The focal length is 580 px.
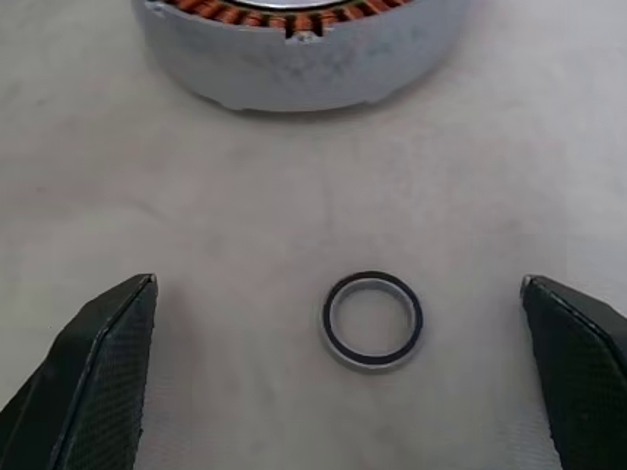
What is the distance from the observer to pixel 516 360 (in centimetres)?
10.5

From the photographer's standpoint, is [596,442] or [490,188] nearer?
[596,442]

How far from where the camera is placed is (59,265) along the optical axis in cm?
11.5

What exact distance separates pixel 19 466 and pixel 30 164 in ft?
0.280

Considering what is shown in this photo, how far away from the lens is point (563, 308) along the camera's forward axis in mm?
89

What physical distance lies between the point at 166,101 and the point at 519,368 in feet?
0.324

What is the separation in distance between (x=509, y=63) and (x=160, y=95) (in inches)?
3.46

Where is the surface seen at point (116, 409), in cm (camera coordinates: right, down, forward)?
(-2.7, 2.4, 7.8)

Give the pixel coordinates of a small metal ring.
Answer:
(374,321)

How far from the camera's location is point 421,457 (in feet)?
0.320

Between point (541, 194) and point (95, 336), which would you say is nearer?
point (95, 336)

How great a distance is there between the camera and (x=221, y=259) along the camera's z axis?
0.116 meters

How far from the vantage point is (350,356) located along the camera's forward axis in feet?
0.346

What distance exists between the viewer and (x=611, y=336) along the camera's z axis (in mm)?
80

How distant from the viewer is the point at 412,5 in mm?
116

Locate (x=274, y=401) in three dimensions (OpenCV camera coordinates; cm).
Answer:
(-0.7, 2.9, 10.2)

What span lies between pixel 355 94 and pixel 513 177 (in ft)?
0.128
